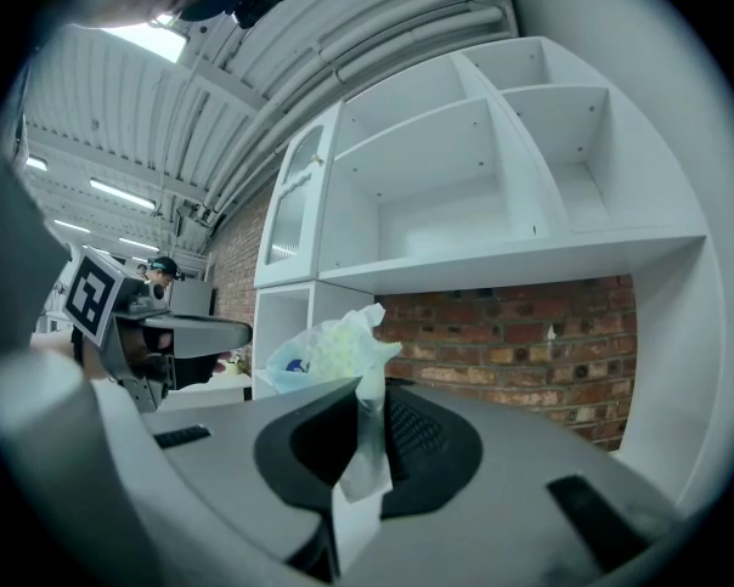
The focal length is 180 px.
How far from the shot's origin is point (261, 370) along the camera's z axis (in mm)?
501

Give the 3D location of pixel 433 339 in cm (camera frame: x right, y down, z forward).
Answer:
(19.8, 14.0, 52.3)

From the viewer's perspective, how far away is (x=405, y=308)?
0.585m

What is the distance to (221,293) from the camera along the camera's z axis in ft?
6.018

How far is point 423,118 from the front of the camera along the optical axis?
0.277 metres

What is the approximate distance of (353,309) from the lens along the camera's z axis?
1.535ft

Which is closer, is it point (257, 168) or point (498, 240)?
point (498, 240)

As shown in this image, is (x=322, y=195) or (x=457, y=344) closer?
(x=322, y=195)

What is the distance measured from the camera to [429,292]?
548 mm

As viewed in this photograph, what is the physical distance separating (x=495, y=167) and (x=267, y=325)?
786 millimetres

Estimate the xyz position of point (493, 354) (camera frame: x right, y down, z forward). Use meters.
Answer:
(0.341, 0.167, 0.424)

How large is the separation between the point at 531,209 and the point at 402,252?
0.362m

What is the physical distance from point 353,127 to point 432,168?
33.2cm

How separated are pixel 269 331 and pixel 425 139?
0.681m

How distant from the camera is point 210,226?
7.754 feet

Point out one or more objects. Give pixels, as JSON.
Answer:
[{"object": "pack", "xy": [327, 351]}]

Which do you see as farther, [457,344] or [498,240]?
[457,344]

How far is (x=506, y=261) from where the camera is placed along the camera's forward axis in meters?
0.222
